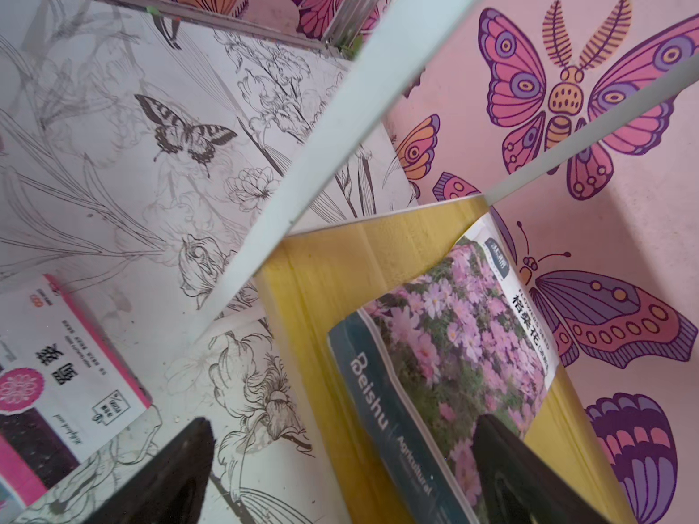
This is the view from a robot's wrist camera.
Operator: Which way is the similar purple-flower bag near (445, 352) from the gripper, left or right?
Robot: right
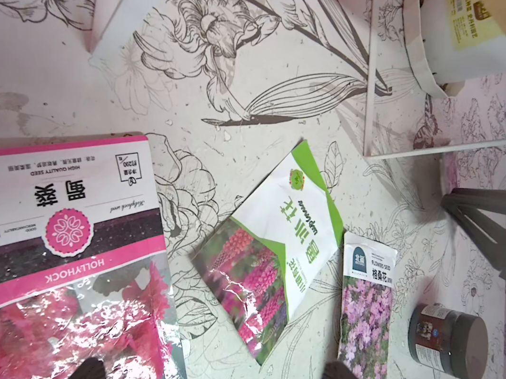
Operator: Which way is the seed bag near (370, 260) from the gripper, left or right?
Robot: right
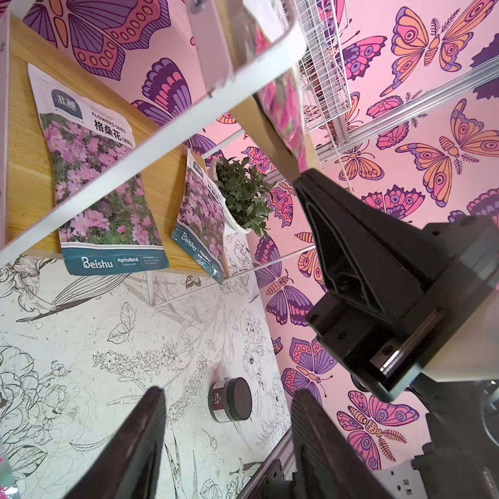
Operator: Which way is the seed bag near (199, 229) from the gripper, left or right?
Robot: left
